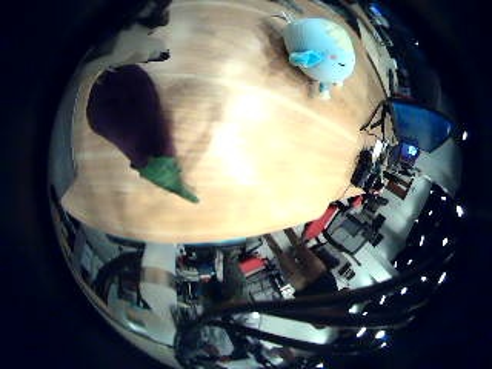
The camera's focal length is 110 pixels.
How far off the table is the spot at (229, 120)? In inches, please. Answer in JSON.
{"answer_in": 0.0}
